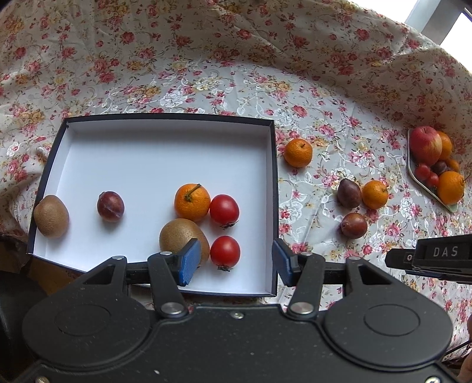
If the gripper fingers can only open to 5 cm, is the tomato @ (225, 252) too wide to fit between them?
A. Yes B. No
B

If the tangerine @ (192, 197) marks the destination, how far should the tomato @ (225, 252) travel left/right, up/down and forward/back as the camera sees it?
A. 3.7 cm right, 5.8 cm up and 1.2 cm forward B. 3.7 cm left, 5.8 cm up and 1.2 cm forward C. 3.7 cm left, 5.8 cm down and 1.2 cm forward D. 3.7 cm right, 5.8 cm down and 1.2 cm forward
B

